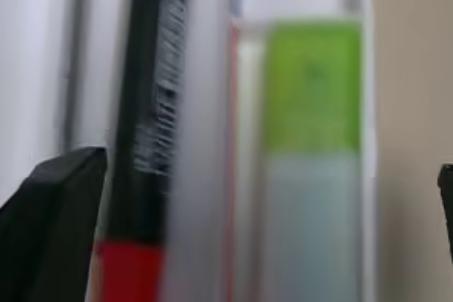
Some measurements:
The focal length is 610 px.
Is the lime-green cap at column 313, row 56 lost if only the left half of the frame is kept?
yes

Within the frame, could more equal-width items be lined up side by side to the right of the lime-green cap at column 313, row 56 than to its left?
no

